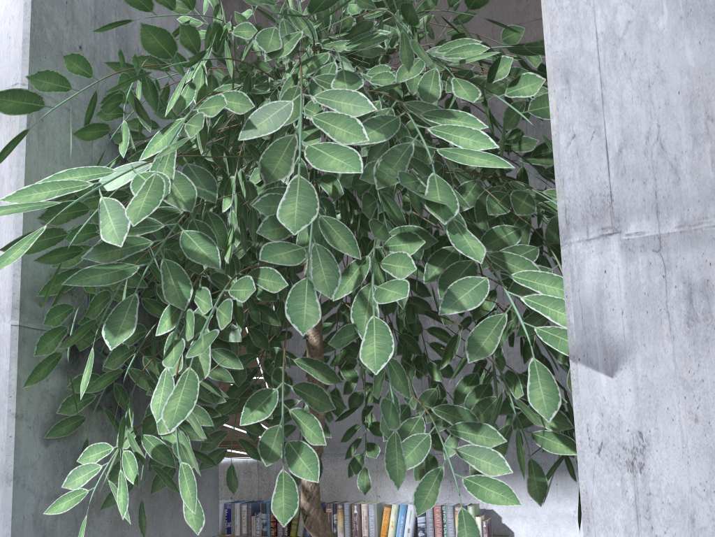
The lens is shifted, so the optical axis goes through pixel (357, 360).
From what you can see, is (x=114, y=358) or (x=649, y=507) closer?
(x=649, y=507)

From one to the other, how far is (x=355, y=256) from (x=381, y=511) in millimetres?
3455

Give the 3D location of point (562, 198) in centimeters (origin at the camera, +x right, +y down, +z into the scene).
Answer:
(20, -16, 60)

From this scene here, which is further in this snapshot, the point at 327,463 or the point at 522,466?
the point at 327,463

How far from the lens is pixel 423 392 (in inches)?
44.3

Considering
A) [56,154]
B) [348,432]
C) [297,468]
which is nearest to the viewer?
[297,468]

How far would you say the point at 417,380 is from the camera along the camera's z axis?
4177 millimetres

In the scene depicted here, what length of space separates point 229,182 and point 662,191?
1.84 ft

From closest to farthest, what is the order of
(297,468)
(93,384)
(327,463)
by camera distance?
(297,468)
(93,384)
(327,463)

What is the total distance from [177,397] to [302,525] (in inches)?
144

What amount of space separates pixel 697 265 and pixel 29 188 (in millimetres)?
665

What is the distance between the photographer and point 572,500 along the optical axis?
3.73 metres

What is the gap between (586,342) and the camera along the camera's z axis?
578 millimetres

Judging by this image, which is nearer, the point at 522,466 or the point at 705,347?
the point at 705,347

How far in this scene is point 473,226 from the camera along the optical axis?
2.81 ft

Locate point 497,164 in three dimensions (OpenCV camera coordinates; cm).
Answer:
(14, -20, 62)

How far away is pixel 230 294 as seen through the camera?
0.66m

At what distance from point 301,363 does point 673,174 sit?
424mm

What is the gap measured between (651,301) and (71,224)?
852 mm

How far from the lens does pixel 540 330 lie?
618 millimetres

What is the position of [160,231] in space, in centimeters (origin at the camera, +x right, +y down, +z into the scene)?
(-31, -20, 96)

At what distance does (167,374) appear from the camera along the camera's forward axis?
683mm

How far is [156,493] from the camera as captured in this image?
111 centimetres
